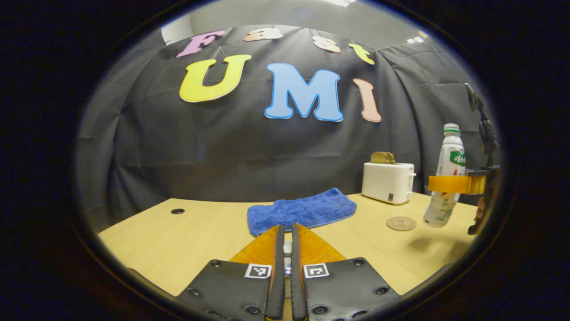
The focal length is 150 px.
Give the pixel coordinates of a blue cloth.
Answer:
(302,211)

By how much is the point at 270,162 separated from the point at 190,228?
0.410 metres

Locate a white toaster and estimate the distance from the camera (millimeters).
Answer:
(387, 182), 463 millimeters

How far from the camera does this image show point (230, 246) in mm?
254

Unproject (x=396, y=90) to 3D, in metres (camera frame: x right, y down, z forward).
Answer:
(0.769, -0.590, 0.664)

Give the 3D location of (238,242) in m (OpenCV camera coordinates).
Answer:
(-0.117, 0.211, 0.277)

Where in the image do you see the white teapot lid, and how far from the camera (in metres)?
[287,248], 0.086 metres

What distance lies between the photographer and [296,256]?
7.4cm

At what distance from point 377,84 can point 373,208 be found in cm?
81.3

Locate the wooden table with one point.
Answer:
(178, 241)

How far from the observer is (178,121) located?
0.461m

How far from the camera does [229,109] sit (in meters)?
0.518

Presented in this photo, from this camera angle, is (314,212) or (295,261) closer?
(295,261)

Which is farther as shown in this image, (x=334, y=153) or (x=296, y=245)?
(x=334, y=153)

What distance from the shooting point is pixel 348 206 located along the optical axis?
43.3 centimetres

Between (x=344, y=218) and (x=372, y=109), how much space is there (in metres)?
0.655

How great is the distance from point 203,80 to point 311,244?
75.1 cm

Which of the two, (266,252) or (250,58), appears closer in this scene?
(266,252)

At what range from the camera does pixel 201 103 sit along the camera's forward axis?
1.580 ft

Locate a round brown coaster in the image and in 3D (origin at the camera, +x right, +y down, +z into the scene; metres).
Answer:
(401, 223), at (0.327, 0.197, 0.278)

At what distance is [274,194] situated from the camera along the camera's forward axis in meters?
0.596

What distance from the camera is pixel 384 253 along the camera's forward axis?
184mm
